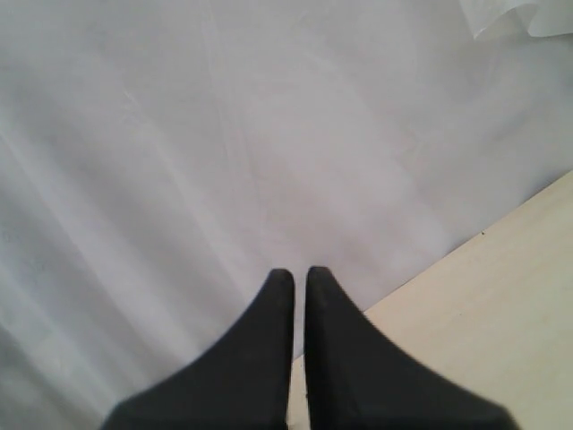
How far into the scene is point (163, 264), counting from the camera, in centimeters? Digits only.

74.8

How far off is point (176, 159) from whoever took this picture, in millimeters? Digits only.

709

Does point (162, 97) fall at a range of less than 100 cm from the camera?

yes

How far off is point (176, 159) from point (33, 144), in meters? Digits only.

0.228

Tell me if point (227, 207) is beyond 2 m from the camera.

no

